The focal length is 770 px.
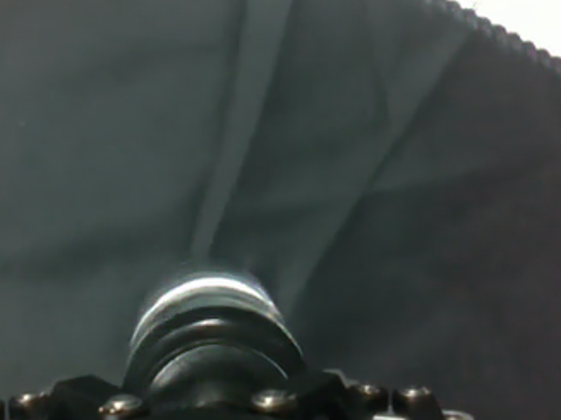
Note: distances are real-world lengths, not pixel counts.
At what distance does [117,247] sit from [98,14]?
0.103 metres

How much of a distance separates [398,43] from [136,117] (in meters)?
0.122

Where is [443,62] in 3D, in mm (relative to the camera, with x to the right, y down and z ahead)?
(73, -67, 355)

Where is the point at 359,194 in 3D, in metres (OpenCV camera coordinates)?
(0.036, -0.007, 0.357)

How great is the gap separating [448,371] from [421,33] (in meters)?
0.156

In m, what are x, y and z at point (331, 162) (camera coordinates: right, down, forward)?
(0.023, -0.022, 0.352)

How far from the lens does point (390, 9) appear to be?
1.141 feet

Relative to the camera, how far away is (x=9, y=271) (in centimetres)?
33.5

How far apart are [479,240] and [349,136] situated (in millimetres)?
78

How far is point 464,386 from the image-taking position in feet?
1.231

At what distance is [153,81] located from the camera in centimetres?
33.5

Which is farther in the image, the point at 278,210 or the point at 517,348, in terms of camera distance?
the point at 517,348

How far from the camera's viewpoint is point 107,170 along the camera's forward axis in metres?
0.336

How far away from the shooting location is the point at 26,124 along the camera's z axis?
12.92 inches

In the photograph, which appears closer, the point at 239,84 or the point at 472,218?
the point at 239,84

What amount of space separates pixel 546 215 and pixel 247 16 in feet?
0.542

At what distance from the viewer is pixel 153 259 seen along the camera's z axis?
1.130ft

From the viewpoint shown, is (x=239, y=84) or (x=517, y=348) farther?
(x=517, y=348)

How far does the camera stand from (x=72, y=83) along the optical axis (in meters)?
0.329

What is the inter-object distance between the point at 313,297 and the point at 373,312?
2.9 centimetres

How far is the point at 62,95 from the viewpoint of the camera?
1.080 feet
